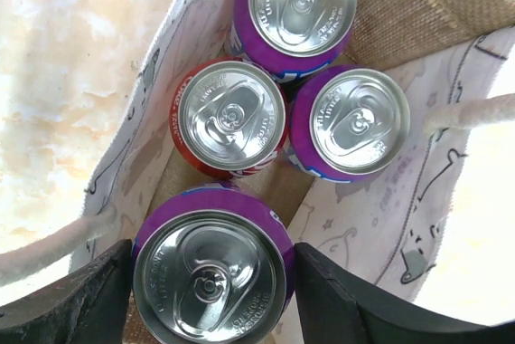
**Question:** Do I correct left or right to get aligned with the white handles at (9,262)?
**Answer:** left

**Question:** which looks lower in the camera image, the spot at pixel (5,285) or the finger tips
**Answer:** the spot at pixel (5,285)

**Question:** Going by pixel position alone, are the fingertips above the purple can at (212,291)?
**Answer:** yes

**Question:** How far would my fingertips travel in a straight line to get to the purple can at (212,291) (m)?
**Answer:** ~0.029 meters

